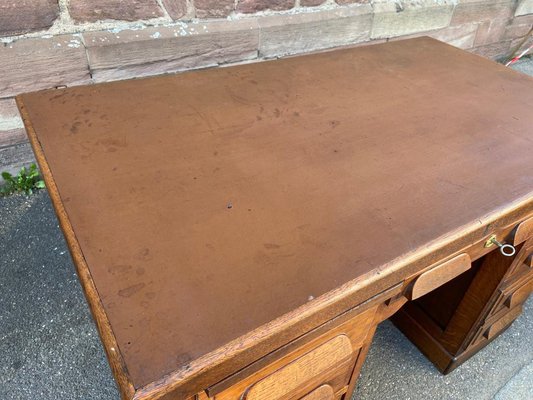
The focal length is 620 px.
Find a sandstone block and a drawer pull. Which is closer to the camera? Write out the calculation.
Sandstone block: pixel (169, 49), depth ≈ 200.9 cm
Drawer pull: pixel (439, 276), depth ≈ 125.1 cm
Comparison: 125.1 < 200.9
Closer: drawer pull
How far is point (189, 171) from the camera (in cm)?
127.7
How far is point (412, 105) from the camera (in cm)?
154.7
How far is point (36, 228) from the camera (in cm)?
200.3
